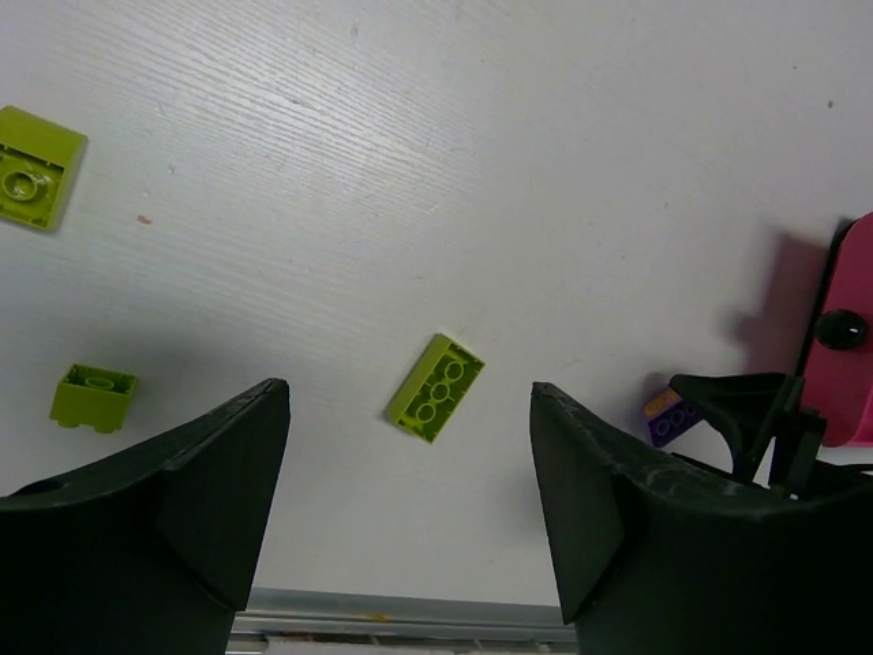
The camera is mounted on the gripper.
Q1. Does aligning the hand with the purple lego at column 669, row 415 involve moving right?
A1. Yes.

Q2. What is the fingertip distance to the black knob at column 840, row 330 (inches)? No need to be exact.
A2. My estimate: 15 in.

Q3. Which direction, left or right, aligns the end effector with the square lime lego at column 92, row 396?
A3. Confirmed: left.

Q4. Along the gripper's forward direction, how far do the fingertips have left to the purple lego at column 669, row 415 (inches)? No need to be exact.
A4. The purple lego at column 669, row 415 is 5 in ahead.

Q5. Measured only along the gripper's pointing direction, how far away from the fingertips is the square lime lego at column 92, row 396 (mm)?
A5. About 57 mm along the axis.

